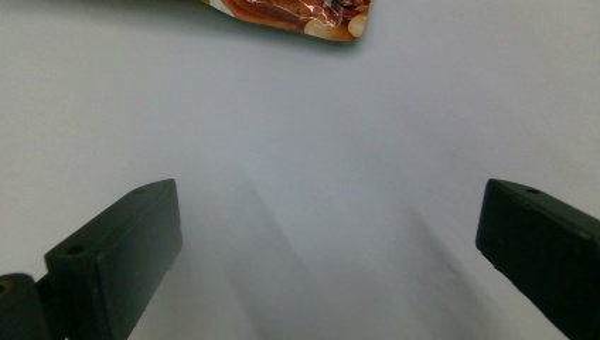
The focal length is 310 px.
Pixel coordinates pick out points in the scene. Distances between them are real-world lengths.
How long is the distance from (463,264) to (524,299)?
22 millimetres

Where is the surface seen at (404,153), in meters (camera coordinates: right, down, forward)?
(0.046, -0.007, 0.137)

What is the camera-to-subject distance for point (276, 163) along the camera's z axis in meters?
0.136

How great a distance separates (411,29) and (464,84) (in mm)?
46

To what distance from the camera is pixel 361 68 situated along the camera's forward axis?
0.527 feet

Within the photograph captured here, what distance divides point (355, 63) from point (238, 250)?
11.2 centimetres

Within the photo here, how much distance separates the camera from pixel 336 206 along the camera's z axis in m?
0.126

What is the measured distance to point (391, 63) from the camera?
0.162 metres

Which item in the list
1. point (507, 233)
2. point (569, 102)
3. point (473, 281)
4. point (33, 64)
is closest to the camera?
point (507, 233)

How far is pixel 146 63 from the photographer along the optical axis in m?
0.167

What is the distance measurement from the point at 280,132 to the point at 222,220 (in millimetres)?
48

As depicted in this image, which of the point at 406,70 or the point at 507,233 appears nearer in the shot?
the point at 507,233

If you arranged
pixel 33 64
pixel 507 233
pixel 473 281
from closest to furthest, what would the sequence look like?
pixel 507 233
pixel 473 281
pixel 33 64

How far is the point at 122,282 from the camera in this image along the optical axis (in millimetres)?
64

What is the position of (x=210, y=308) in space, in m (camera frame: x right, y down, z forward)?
(-0.032, 0.050, 0.110)

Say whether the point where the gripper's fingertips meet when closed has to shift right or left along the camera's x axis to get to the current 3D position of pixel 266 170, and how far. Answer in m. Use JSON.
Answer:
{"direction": "left", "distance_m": 0.023}

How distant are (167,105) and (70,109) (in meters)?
0.050

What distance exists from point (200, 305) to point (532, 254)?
0.103 m

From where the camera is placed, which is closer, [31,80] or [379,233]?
[379,233]

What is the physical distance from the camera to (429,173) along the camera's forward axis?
13.2 centimetres

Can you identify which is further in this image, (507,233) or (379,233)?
(379,233)

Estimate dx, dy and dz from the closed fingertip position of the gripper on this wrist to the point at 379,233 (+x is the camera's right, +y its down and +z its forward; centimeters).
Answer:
(2.3, 1.8, 0.8)

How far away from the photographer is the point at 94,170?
13.7 centimetres

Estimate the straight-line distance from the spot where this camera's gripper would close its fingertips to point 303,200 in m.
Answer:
0.018

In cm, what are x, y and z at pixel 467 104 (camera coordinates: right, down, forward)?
(8.2, -3.2, 14.9)

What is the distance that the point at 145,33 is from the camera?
0.178 metres

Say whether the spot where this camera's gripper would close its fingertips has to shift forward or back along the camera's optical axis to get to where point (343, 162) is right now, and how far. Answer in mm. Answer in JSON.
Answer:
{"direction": "forward", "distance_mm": 23}
